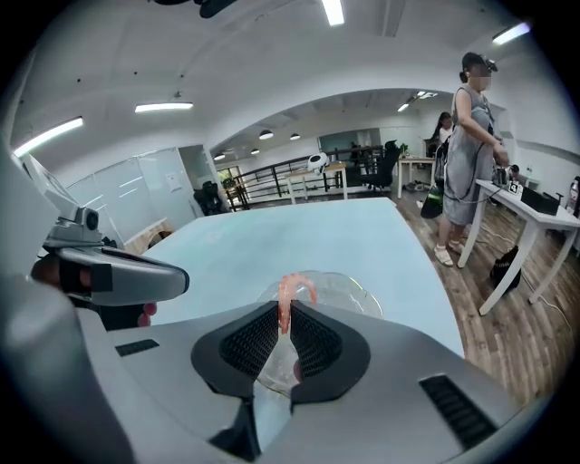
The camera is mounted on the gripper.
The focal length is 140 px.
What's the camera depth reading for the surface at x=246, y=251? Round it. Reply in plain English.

The surface at x=246, y=251 has a depth from the camera of 36 centimetres.

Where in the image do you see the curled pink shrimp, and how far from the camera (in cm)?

x=284, y=307, 10 centimetres

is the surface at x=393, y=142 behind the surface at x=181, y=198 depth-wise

No.

